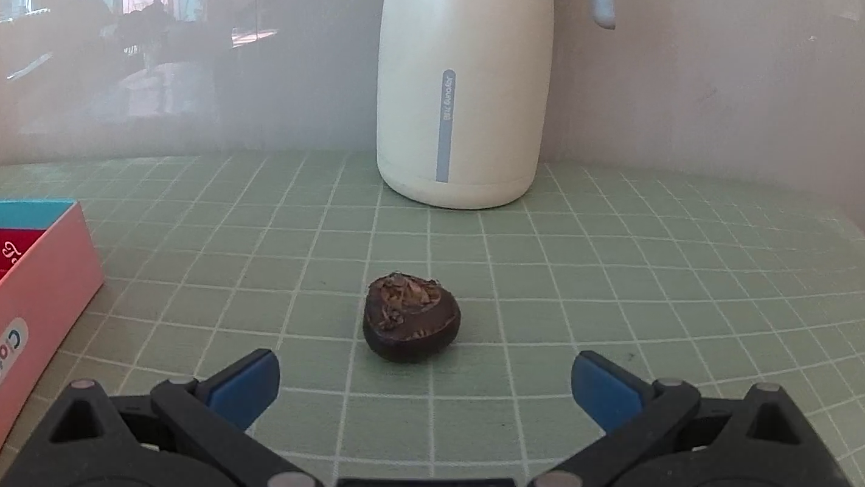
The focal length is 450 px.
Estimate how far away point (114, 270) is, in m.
0.25
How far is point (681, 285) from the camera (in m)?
0.26
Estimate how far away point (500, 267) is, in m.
0.27
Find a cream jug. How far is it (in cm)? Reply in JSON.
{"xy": [468, 78], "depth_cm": 27.7}
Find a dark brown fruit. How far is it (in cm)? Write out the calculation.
Position in the image: (412, 318)
Endpoints: (363, 310), (458, 331)
Size in the image = √((458 − 363)² + (331 − 310)²) = 97 px
True size ≈ 4.4 cm
Depth = focal length × true size / size in the image = 450 × 4.4 / 97 = 20.4 cm
